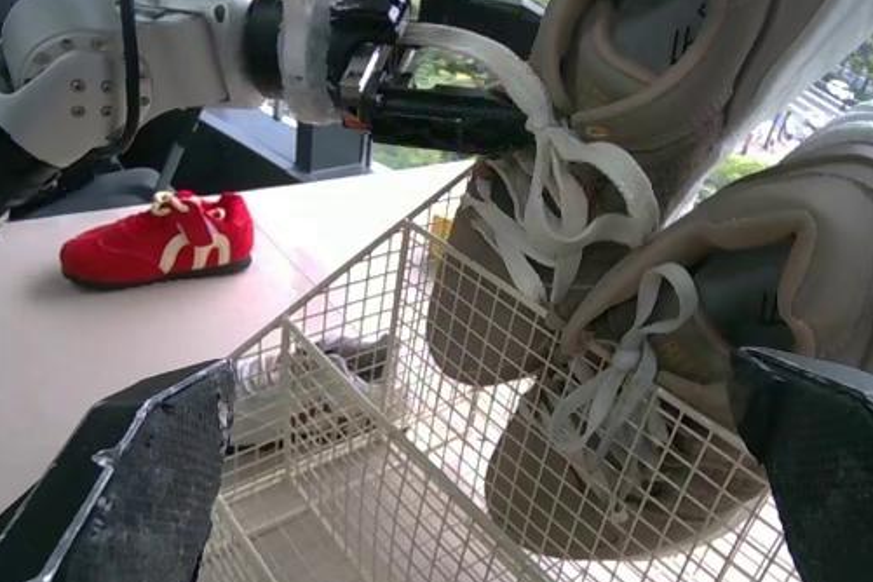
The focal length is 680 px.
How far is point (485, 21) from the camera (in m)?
0.298
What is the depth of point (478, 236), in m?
0.306
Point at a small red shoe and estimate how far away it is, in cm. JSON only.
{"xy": [159, 230], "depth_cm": 58.5}
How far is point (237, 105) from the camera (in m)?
0.317
